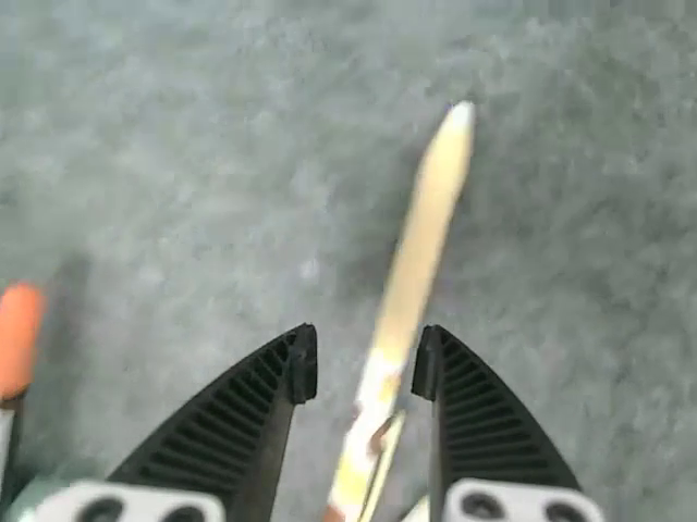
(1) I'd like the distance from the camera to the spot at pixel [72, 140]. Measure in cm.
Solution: 14.4 cm
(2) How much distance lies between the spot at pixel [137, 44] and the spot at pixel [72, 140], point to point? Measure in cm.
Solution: 3.4 cm
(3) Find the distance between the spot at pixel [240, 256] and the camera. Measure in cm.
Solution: 15.0 cm
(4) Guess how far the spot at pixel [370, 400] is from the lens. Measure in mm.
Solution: 157 mm
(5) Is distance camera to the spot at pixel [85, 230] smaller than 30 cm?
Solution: yes
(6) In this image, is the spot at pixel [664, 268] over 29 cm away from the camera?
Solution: no
